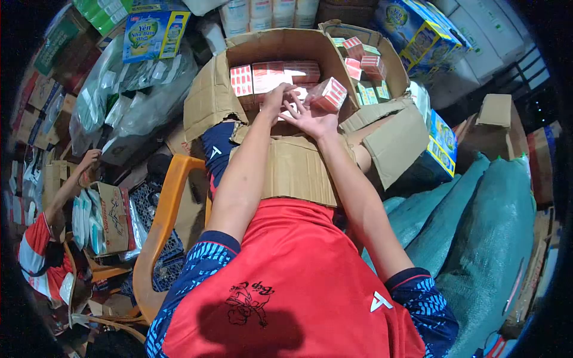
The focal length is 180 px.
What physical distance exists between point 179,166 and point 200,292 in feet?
1.024

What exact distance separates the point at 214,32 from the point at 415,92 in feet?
3.190

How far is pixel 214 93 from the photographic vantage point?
1.499 ft

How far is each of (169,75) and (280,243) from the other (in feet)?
2.579

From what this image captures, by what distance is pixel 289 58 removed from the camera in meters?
0.589

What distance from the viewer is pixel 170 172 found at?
1.248ft

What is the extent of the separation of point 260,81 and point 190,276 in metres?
0.592

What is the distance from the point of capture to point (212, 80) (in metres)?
0.460

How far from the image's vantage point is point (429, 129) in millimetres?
556

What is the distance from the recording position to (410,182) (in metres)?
0.720

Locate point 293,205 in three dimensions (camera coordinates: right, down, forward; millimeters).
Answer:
(13, 49, 347)

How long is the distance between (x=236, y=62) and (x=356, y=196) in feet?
1.965

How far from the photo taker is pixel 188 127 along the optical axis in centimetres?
47.9

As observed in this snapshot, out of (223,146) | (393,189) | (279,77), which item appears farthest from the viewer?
(393,189)

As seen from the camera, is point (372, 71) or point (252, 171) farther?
point (372, 71)

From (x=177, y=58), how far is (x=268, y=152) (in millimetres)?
611

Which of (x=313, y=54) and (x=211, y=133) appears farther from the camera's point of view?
(x=313, y=54)

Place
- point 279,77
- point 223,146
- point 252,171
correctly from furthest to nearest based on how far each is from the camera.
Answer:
point 279,77
point 223,146
point 252,171

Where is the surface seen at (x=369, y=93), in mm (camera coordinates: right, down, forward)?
(350, -366, 662)

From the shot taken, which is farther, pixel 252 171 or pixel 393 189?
pixel 393 189

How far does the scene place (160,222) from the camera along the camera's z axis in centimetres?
35.9

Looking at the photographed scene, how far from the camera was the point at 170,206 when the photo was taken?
0.366 metres

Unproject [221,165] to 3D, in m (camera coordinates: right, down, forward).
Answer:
(-0.158, -0.036, 0.424)
